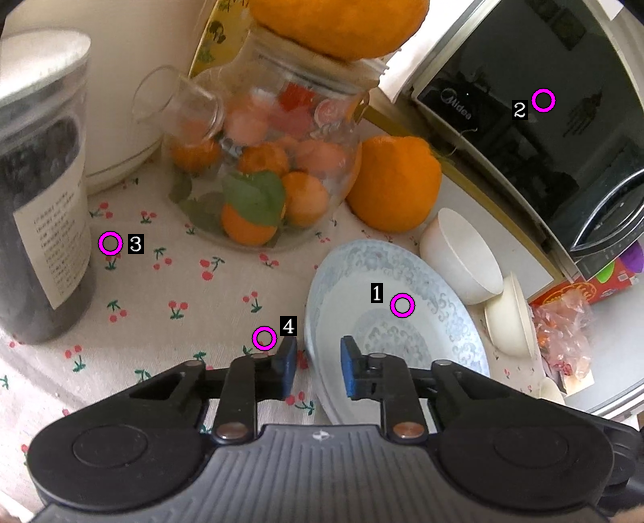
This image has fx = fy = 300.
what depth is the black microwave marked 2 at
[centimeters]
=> 20.5
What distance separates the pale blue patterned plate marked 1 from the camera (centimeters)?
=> 23.4
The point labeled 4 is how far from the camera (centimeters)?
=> 16.4
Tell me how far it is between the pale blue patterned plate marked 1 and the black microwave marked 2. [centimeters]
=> 26.6
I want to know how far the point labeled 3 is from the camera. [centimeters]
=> 14.4
